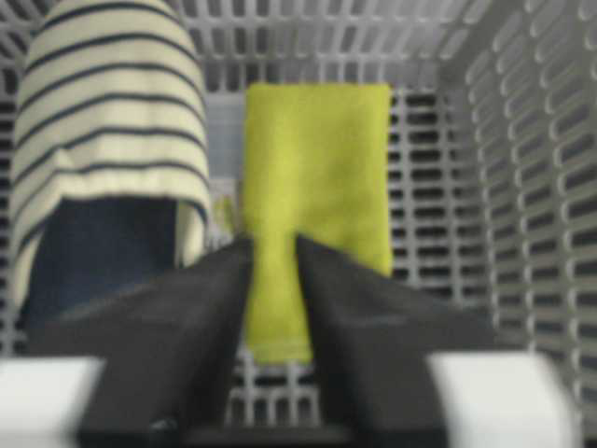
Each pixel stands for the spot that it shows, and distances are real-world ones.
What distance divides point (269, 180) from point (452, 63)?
18.2 cm

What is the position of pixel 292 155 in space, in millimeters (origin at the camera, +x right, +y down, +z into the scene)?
(2, -34, 312)

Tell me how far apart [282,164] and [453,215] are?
158mm

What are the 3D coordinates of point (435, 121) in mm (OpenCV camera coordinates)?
(107, -72, 431)

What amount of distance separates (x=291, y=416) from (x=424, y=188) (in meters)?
0.180

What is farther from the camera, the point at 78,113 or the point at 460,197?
the point at 460,197

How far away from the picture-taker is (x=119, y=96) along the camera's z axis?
28.4 cm

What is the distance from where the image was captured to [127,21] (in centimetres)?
30.0

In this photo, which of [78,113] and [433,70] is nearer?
[78,113]

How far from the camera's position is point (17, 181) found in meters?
0.286

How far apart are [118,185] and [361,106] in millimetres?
129

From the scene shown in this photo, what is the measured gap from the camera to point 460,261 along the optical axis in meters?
0.407

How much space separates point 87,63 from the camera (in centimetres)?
29.0

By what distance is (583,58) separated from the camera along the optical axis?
0.906 ft

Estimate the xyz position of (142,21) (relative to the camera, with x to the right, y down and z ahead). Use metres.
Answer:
(-0.074, -0.101, 0.302)

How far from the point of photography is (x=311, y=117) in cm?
31.3

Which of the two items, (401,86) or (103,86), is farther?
(401,86)

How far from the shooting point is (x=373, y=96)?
1.018 ft

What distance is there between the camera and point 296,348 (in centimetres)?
28.5

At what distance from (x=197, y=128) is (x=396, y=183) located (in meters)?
0.170

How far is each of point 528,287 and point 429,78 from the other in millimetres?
172
